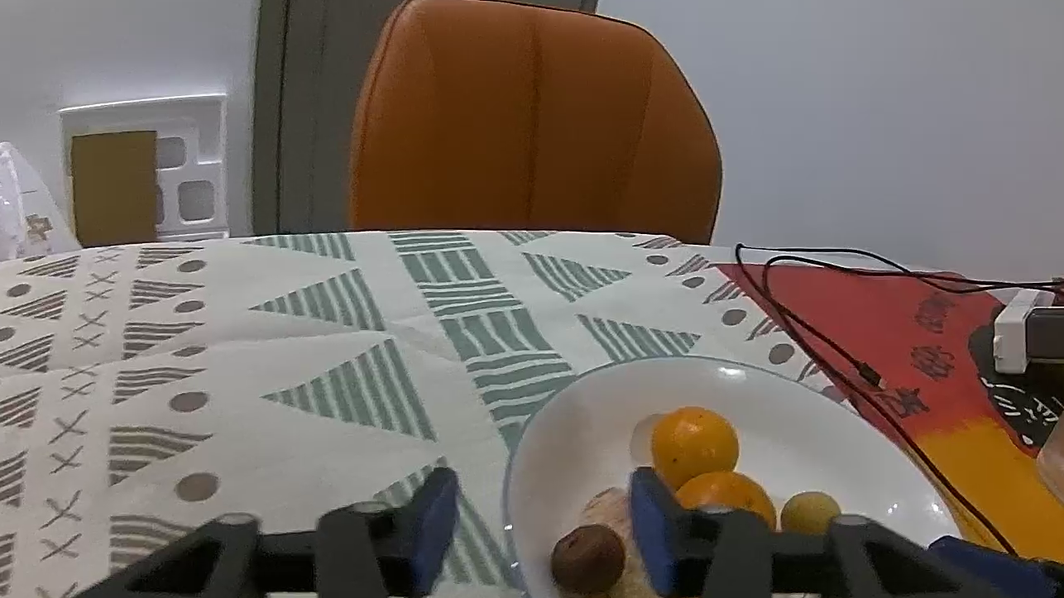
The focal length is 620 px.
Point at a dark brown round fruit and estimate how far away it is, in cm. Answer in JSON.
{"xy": [591, 554], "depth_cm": 19.4}
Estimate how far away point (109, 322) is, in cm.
27.7
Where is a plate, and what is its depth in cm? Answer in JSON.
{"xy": [587, 438], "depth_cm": 25.1}
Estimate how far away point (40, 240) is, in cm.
104.5
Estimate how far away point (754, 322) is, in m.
0.38
